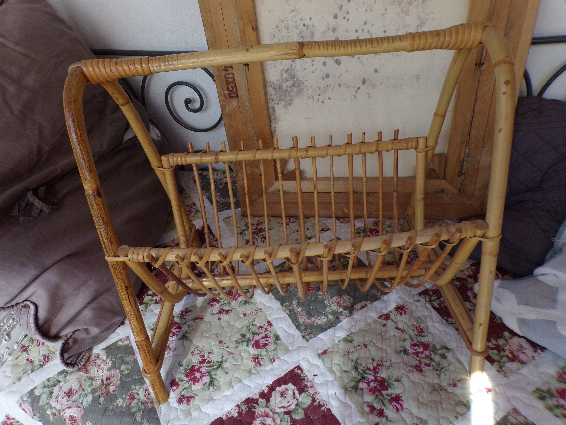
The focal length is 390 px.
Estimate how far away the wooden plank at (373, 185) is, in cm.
82.9
